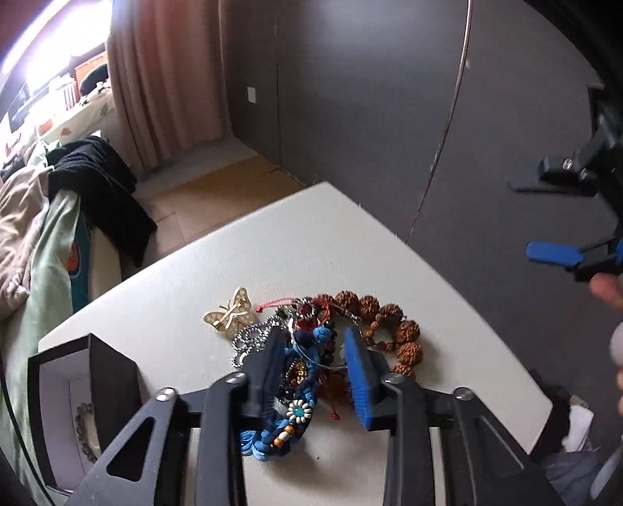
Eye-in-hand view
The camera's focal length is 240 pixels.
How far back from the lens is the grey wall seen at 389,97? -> approx. 0.447 meters
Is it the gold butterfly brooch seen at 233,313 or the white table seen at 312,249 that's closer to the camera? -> the gold butterfly brooch
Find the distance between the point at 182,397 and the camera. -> approx. 0.068 meters
